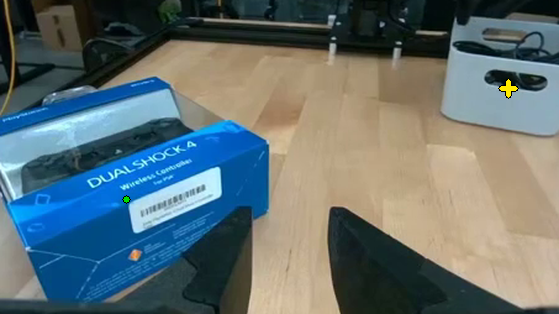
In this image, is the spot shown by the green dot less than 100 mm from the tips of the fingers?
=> No
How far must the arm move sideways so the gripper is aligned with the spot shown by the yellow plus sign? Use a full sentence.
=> Seen from the wrist camera, the spot shown by the yellow plus sign is offset from the fingertips by 267 mm to the right.
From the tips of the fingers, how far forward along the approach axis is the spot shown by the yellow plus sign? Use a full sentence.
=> Depth-wise, along the approach, the spot shown by the yellow plus sign lies in front of the fingers by 335 mm.
